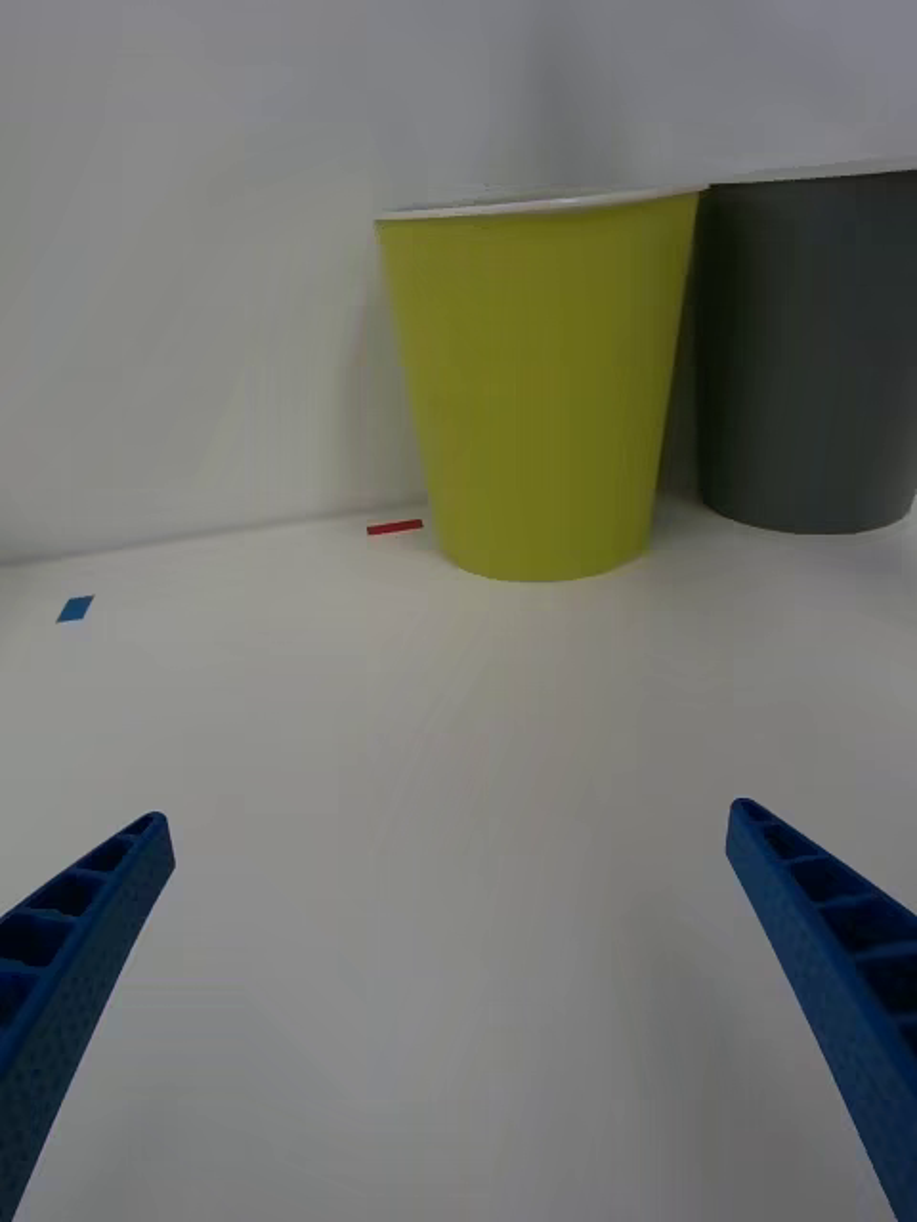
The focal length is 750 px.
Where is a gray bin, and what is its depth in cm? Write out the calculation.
Location: (812, 354)
Edges: (804, 180), (804, 533)
Span in the image = 533 - 180 = 353 px
True span ≈ 23.1 cm
Depth = focal length * true span / span in the image = 750 * 23.1 / 353 = 49.1 cm
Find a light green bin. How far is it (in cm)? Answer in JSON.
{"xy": [547, 382], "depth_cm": 43.2}
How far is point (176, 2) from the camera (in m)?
0.468
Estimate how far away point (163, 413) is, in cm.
58.2
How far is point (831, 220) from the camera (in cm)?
43.0
